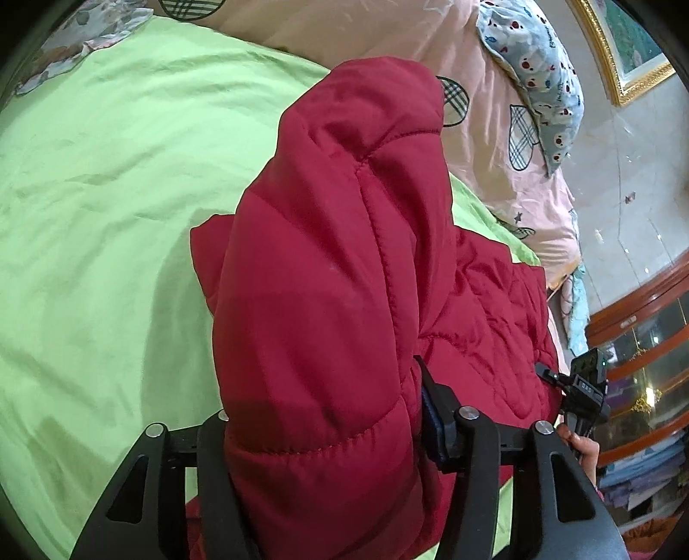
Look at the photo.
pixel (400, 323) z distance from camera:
75 millimeters
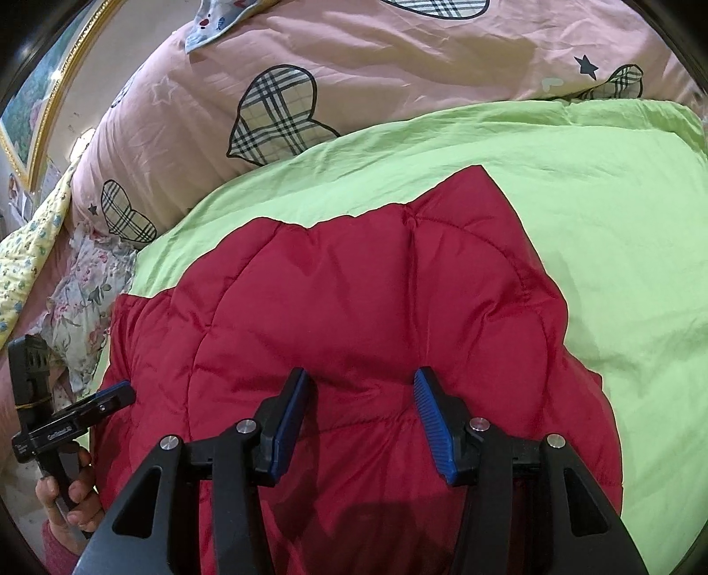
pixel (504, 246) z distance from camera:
122 millimeters
